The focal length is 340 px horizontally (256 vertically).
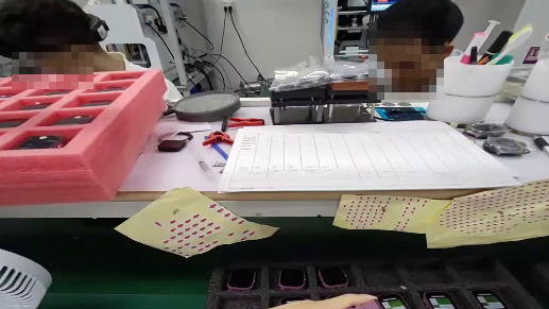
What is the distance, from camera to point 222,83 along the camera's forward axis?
3.17 m

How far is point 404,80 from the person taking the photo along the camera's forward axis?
853 mm

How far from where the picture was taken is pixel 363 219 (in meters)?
0.37

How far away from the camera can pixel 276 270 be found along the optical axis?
47.5 cm

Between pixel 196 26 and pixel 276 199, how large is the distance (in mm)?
3154

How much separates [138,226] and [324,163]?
240 millimetres

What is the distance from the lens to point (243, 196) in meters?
0.35

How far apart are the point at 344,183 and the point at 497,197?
160 mm

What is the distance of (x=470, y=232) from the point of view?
1.228ft

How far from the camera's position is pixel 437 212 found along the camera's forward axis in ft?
1.17

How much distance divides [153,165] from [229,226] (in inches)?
5.43

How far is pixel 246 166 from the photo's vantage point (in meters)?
0.40

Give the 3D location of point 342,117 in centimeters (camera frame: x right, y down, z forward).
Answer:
(12.0, -8.1, 64.3)

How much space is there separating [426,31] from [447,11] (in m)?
0.06

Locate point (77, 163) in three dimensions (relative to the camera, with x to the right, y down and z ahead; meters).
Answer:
(-0.165, 0.012, 0.294)

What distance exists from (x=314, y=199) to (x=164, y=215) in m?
0.17

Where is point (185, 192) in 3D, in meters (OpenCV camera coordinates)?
(-0.092, 0.054, 0.354)

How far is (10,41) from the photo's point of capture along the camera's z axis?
96.4 cm
